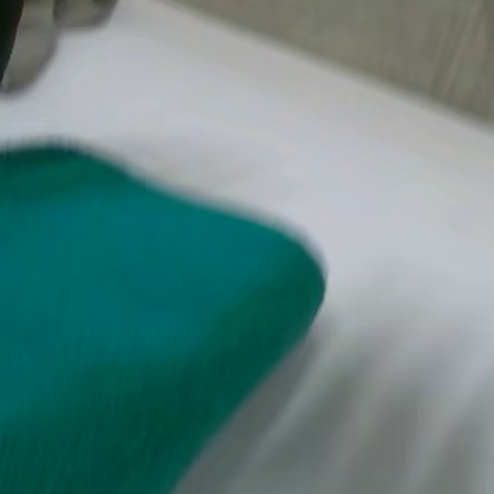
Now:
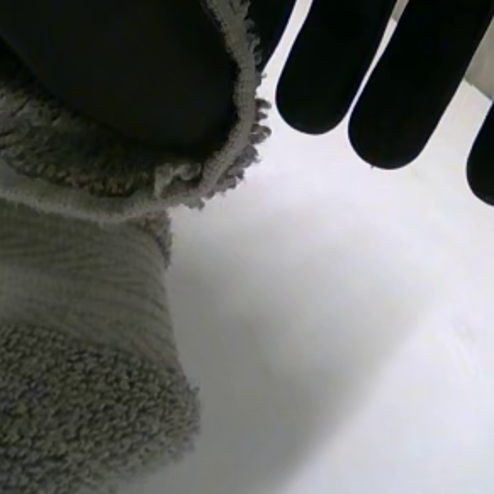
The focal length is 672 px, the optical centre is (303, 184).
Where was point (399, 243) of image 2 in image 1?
[461, 287]
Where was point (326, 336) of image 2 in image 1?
[422, 378]
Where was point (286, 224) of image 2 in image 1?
[362, 299]
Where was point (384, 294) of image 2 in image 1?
[460, 332]
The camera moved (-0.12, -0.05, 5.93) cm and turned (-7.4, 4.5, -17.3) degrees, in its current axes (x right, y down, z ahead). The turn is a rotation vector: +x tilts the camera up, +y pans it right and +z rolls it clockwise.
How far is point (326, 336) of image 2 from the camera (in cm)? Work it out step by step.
Same point in image 1: (422, 378)
Lens distortion: small
Without the rotation = (422, 378) rotated by (7.4, -4.5, 17.3) degrees = (318, 305)
Parallax in y = 305 - 336 = -31 px
Pixels from centre = 305 - 184 = 121 px
Depth = (focal length · move down - pixels from centre · move ahead) / parallax = (672 · (-0.05) - 121 · 5.93) / (-31) = (-33.6 - 717.53) / (-31) = -751.13 / (-31) = 24.2 cm
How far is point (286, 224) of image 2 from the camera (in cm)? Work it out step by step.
Same point in image 1: (362, 299)
Lens distortion: small
Without the rotation = (362, 299) rotated by (7.4, -4.5, 17.3) degrees = (286, 216)
Parallax in y = 216 - 224 = -8 px, too small to triangulate
Depth by eye ≈ 27.4 cm
